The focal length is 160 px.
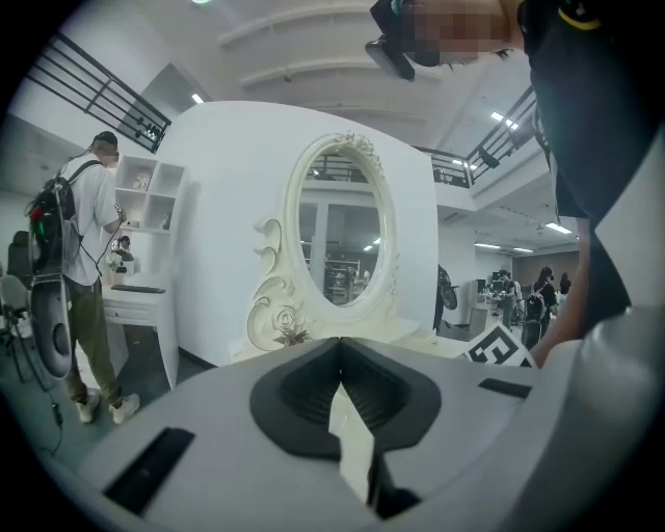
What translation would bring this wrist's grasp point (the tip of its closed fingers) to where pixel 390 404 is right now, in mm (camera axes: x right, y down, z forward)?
(18, 12, -54)

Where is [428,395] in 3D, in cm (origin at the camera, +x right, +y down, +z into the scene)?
(3.2, 4.5, 3.9)

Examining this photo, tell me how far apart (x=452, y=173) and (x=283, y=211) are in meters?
4.141

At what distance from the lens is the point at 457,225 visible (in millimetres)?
3688

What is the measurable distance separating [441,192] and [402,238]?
274.2 cm

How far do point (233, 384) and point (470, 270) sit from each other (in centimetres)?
522.5

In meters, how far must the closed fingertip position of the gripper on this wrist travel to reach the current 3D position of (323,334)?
0.378

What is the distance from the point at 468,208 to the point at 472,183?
2.244 ft

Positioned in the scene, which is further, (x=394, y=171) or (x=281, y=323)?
(x=394, y=171)

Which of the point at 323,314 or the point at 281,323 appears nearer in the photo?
the point at 281,323

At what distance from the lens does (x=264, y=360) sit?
6.9 centimetres

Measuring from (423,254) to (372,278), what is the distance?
515mm

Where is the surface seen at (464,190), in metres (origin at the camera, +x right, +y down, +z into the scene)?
(2.712, -1.527, 2.535)

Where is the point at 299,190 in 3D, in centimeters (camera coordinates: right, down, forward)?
(-8.8, -18.6, 37.2)

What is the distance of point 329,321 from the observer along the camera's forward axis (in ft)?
1.521

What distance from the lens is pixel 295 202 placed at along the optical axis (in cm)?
36.7

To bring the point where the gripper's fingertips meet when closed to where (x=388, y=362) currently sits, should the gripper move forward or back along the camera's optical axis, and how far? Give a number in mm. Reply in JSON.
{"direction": "back", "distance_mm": 41}

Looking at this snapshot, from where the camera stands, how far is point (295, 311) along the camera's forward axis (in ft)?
1.266

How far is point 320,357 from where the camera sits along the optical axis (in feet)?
0.263

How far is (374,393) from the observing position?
0.221ft

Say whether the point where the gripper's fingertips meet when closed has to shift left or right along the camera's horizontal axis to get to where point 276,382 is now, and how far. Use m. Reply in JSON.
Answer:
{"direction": "left", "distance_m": 0.030}

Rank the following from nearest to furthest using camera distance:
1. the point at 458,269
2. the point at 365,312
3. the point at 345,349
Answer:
the point at 345,349, the point at 365,312, the point at 458,269

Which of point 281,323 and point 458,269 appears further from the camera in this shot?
point 458,269

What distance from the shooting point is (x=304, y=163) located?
380 millimetres

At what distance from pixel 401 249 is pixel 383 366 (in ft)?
3.031

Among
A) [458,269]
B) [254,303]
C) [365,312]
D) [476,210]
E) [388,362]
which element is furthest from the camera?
[458,269]

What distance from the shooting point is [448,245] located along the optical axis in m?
3.650
